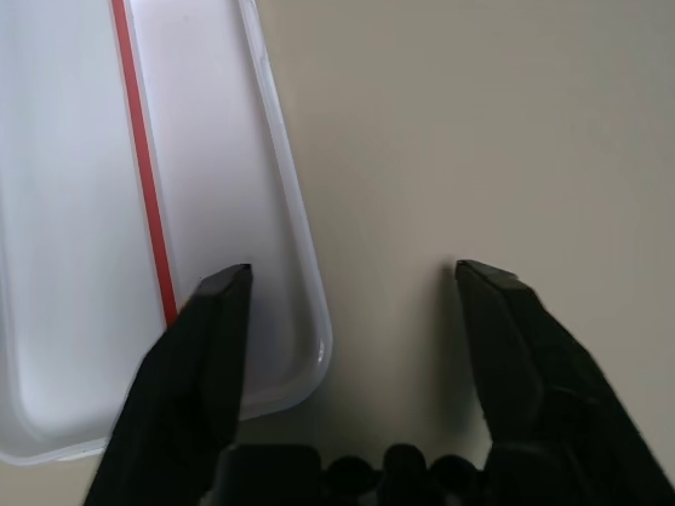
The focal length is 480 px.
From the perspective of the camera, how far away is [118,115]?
137 mm

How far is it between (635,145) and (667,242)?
0.092 ft

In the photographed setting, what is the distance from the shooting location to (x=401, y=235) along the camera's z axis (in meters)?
0.125

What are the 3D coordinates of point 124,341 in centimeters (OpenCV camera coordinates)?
(-5.7, 2.4, 12.4)

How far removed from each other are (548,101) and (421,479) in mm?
115

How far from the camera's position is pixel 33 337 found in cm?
12.4

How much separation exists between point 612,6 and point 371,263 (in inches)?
4.23

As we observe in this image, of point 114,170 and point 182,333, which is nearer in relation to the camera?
point 182,333

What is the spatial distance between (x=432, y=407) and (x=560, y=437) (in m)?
0.042

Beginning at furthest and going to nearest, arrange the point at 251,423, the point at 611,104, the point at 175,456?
the point at 611,104, the point at 251,423, the point at 175,456

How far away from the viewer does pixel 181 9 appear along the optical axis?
0.145 m

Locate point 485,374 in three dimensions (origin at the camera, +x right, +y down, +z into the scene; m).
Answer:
(0.030, 0.025, 0.097)

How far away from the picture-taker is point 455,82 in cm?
13.4

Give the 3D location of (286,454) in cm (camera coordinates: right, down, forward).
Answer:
(-0.7, 2.7, 6.4)

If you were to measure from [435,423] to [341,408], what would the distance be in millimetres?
23

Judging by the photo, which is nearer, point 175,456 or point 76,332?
point 175,456

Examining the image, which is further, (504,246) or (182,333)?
(504,246)

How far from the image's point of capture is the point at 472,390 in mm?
119

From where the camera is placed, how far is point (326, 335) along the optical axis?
0.121 metres

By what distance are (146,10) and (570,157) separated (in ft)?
0.436

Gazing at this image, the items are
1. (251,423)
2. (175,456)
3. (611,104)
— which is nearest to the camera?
(175,456)

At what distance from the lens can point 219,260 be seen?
13.0 centimetres

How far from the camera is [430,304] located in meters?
0.122
